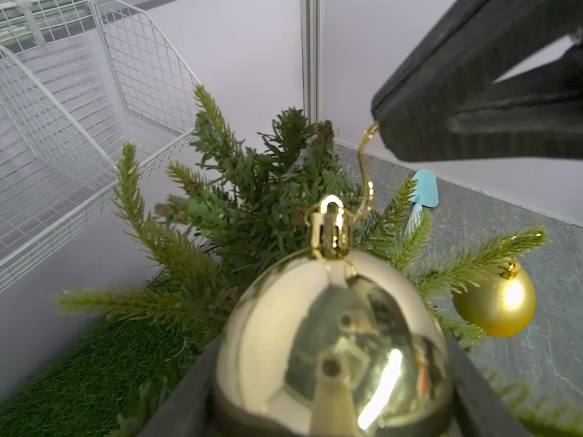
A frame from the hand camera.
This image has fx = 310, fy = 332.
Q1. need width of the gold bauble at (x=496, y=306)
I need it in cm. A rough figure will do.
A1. I'd say 5 centimetres.

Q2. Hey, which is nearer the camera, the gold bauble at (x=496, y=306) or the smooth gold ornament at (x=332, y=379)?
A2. The closer one is the smooth gold ornament.

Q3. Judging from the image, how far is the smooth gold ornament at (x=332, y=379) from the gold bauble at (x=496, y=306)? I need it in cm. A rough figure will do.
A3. My estimate is 20 centimetres.

